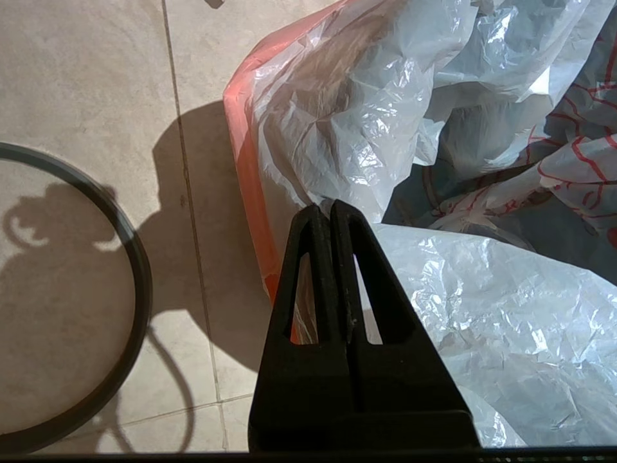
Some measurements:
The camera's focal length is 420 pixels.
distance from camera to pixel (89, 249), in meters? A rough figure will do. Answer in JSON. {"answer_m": 0.35}
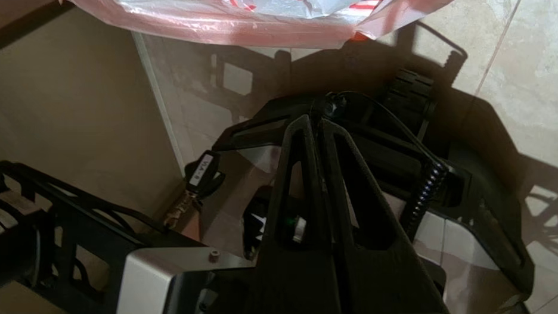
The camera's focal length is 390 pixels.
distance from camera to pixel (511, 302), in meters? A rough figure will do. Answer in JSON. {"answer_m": 0.45}
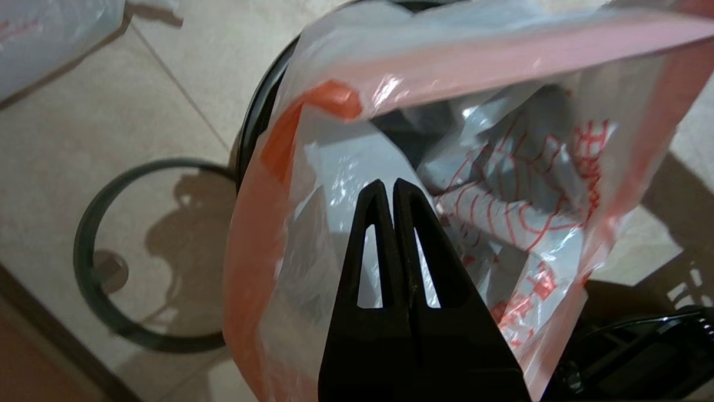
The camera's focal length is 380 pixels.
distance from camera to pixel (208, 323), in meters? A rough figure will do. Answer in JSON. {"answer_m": 0.51}
